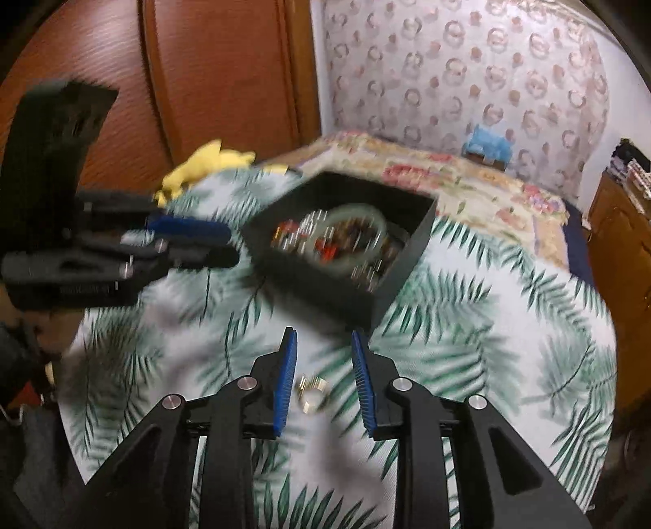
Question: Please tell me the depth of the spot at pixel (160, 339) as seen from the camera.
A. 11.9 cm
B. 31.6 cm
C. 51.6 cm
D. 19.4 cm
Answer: D.

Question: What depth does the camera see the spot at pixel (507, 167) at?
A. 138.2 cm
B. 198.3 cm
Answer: A.

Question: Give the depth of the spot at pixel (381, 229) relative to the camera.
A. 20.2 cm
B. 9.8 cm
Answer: A.

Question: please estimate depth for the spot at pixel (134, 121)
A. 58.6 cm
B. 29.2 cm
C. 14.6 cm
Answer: A.

